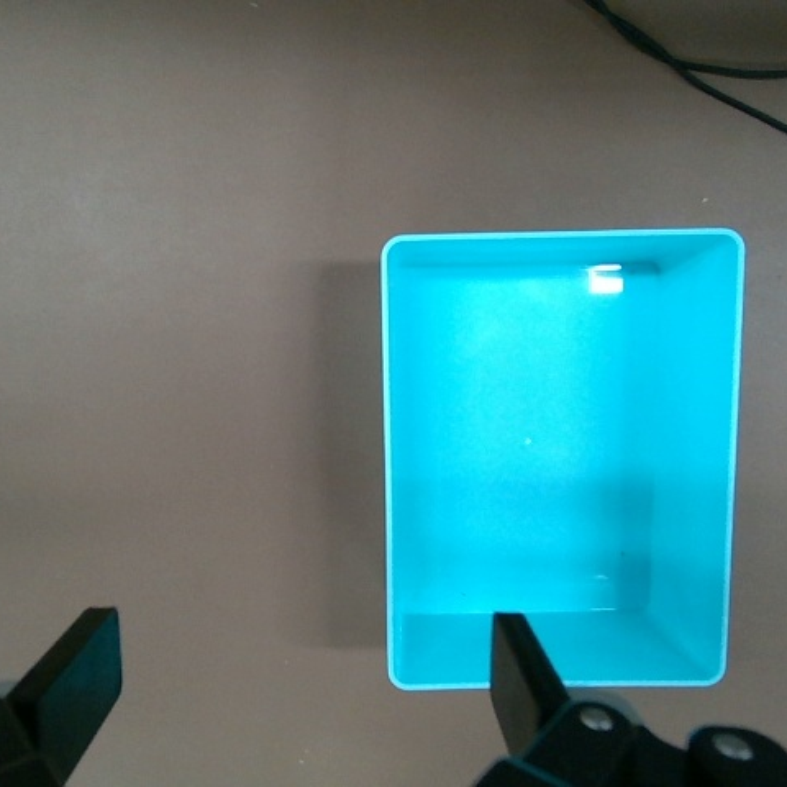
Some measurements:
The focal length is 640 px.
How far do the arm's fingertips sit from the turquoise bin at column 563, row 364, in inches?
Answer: The turquoise bin at column 563, row 364 is 16.4 inches away.
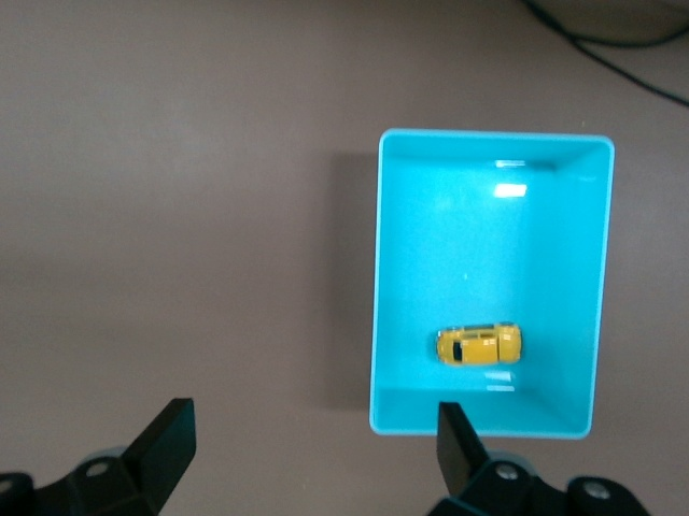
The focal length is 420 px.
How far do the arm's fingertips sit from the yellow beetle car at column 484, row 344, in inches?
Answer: The yellow beetle car at column 484, row 344 is 15.5 inches away.
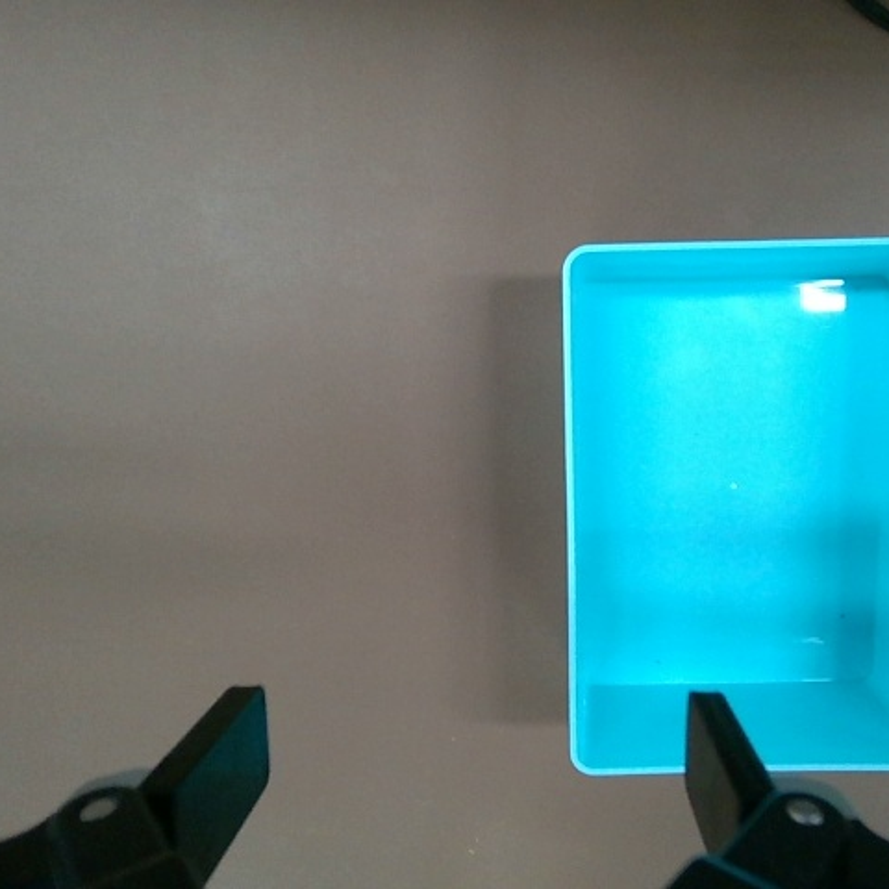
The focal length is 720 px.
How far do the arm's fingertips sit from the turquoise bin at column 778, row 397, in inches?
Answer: The turquoise bin at column 778, row 397 is 15.9 inches away.
